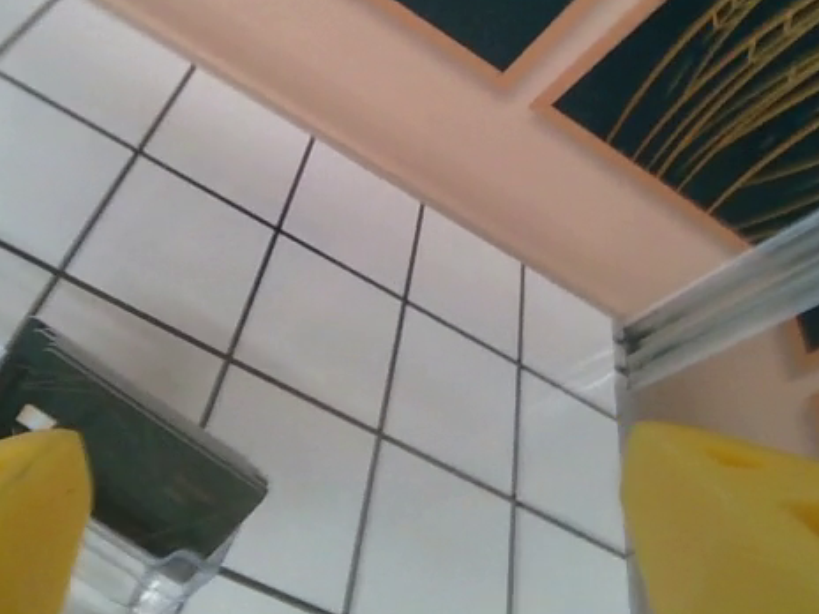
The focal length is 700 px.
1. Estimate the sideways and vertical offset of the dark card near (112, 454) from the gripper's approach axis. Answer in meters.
0.075 to the left and 0.098 down
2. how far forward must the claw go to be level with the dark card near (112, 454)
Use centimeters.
9.6
